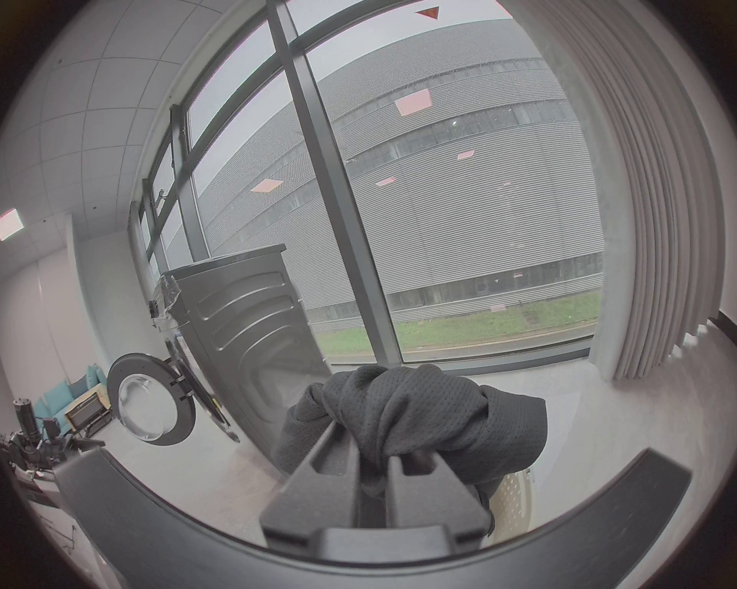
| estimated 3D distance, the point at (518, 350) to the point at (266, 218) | 1581 mm |
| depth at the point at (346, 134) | 743 mm |
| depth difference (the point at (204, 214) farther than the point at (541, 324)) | 622 mm |
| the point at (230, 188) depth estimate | 1146 mm |
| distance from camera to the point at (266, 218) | 1093 mm |
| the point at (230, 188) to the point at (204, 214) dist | 520 mm |
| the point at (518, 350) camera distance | 832 mm |
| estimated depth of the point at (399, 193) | 776 mm |
